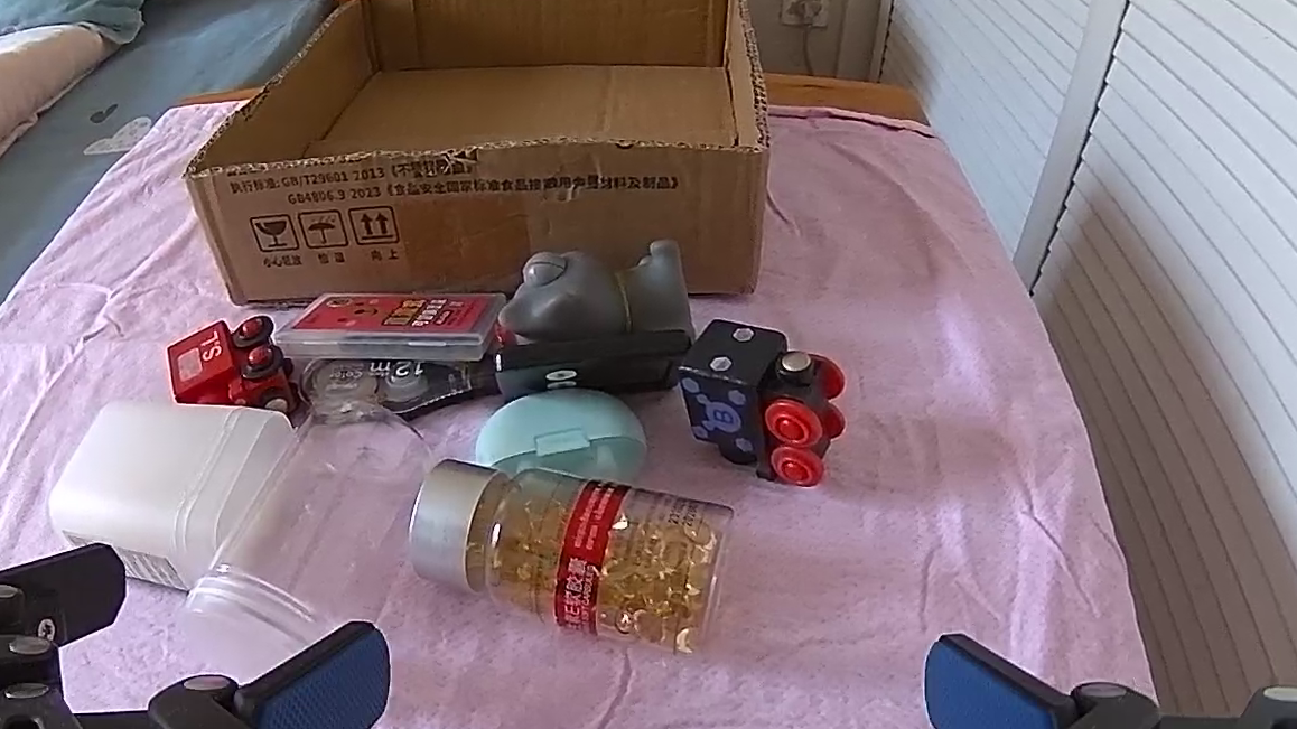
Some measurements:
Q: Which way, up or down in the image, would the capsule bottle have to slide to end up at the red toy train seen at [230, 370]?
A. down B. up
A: B. up
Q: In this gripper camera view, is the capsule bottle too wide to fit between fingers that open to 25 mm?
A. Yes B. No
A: A. Yes
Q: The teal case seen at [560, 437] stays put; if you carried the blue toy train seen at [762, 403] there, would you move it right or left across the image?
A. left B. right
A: A. left
